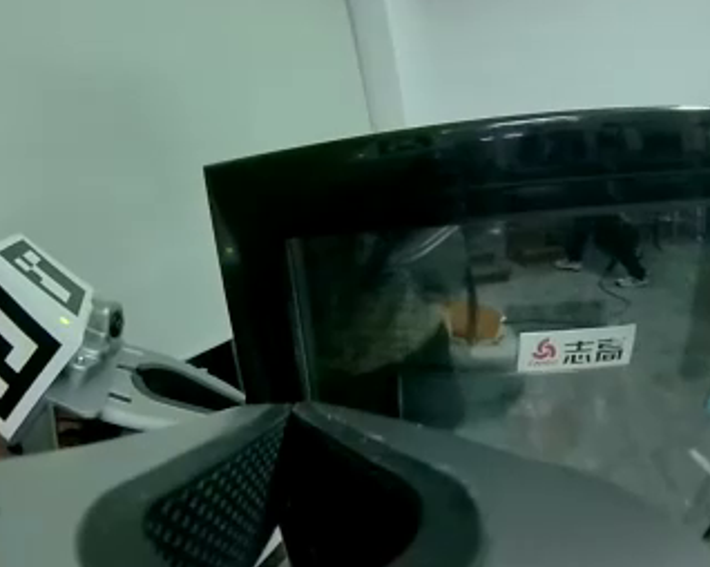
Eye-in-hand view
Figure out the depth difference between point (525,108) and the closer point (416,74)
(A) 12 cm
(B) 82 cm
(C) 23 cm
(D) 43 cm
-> D
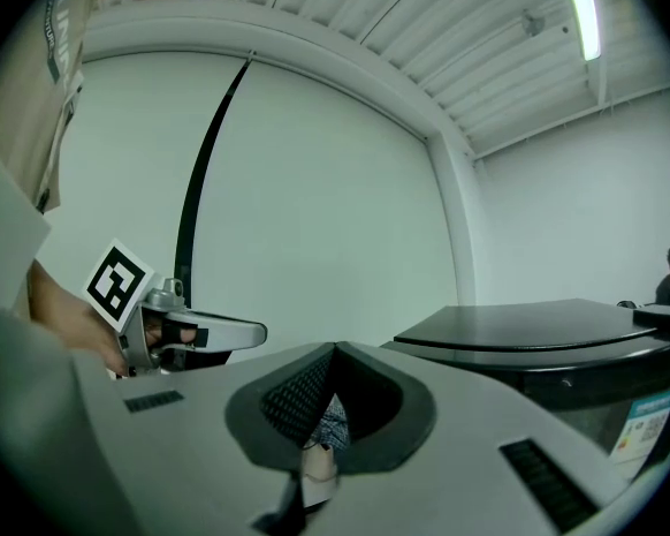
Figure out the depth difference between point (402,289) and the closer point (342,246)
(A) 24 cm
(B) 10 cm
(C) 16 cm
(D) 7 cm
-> C
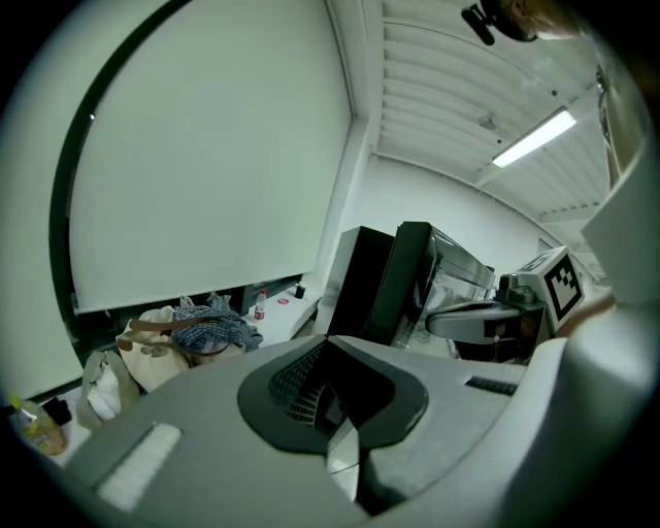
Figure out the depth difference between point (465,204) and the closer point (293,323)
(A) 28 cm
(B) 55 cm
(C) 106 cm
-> C
